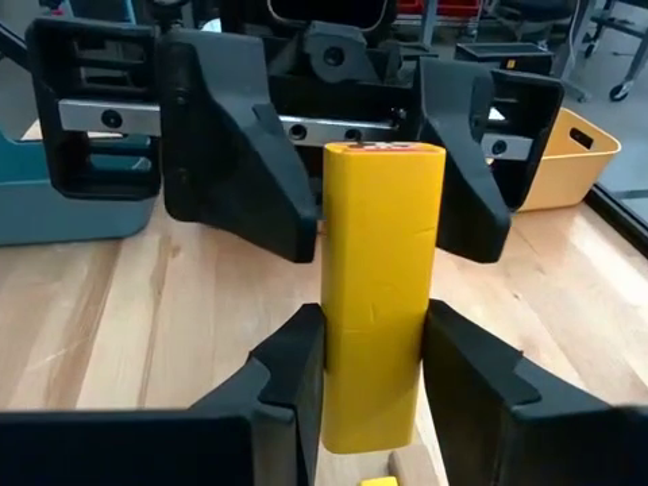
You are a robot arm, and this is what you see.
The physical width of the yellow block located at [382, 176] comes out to 0.9 in.
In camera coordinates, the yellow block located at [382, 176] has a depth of 3.3 in.
